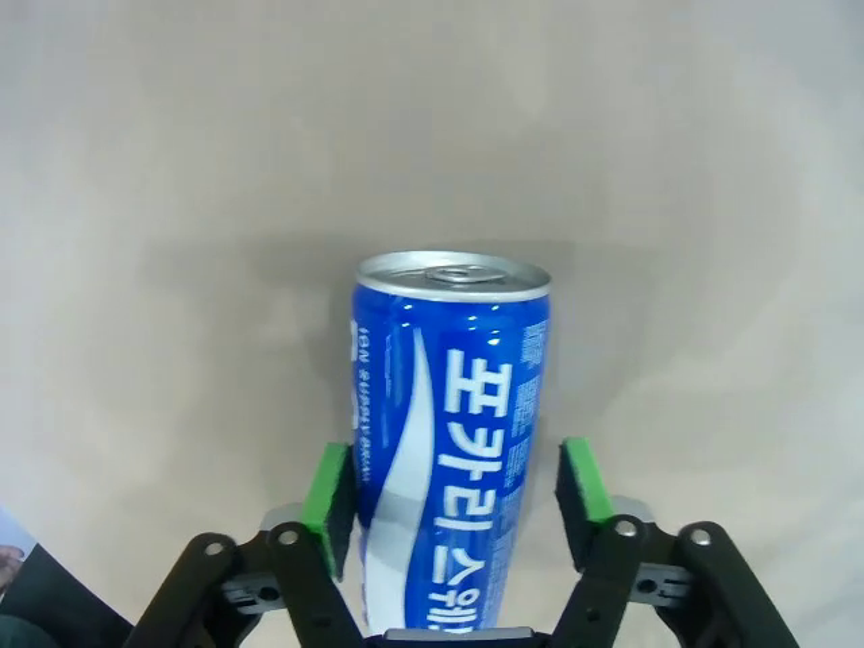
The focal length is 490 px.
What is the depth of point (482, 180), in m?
0.14
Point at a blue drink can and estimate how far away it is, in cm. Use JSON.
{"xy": [448, 324], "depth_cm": 10.6}
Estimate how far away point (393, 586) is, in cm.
12.9
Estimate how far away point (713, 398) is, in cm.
16.1
